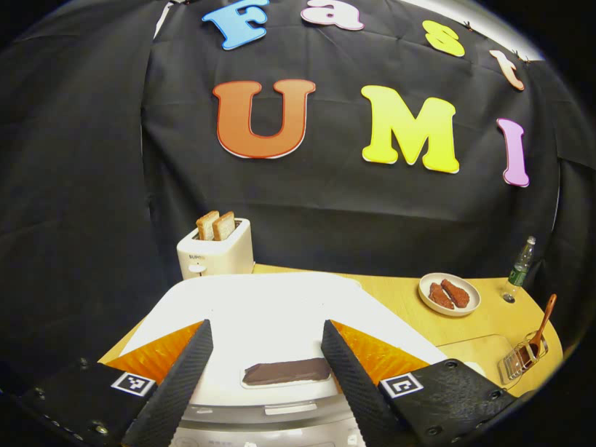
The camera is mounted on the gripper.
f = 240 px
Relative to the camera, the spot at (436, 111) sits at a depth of 620 millimeters.
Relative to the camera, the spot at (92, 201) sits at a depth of 489 millimeters.
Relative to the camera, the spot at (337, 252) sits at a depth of 777 millimeters.
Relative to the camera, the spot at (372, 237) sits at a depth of 752 millimeters.
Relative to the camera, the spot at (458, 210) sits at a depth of 695 millimeters.
